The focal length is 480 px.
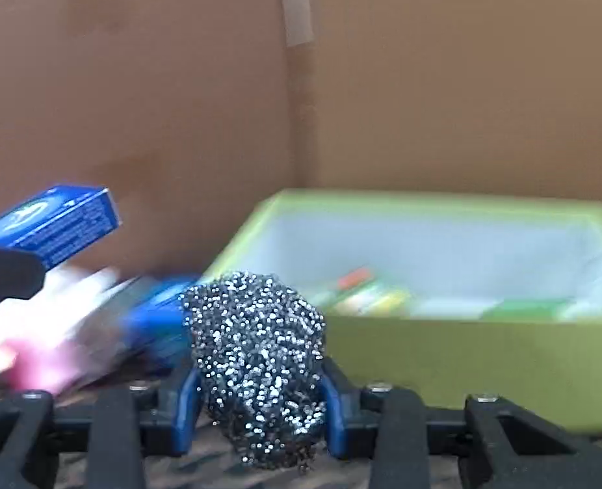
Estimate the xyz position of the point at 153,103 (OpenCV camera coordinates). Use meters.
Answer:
(-0.124, -0.121, 0.387)

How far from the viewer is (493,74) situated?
360mm

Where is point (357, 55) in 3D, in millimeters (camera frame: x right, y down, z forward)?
(47, -149, 362)

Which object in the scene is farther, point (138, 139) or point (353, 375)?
point (138, 139)

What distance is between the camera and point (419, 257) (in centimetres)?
39.0

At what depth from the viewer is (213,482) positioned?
0.793 ft

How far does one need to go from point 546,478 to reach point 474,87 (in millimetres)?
363

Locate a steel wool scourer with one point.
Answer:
(258,354)

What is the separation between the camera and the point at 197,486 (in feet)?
0.783

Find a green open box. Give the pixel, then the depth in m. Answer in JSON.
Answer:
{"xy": [502, 361], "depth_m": 0.238}

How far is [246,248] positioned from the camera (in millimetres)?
330

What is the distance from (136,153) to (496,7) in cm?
33.2

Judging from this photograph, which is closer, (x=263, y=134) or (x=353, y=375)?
(x=353, y=375)

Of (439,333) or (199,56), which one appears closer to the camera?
(439,333)

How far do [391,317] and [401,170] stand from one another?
18.7cm

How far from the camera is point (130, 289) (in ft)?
1.278

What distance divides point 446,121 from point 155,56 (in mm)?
248

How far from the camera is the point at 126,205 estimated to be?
1.379 ft

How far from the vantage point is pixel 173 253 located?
439 mm
